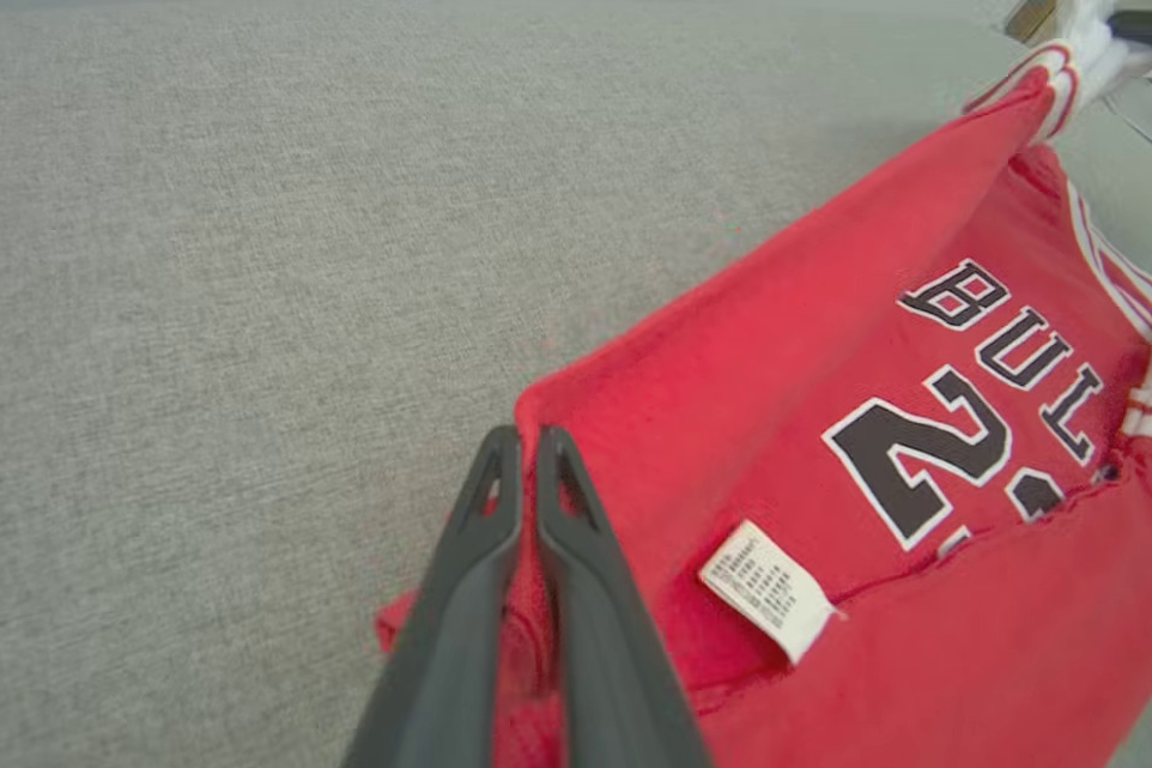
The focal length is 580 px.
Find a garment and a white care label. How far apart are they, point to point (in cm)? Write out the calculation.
Garment: pixel (933, 393), depth ≈ 21.0 cm
White care label: pixel (757, 579), depth ≈ 15.3 cm
Difference in the image plane ≈ 10.3 cm
Depth difference = 21.0 − 15.3 = 5.7 cm
Straight-line distance = √(difference in the image plane² + depth difference²) = √(10.3² + 5.7²) = 11.8 cm
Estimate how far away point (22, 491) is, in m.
0.13
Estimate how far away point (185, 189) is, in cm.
18.5
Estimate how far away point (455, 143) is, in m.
0.22
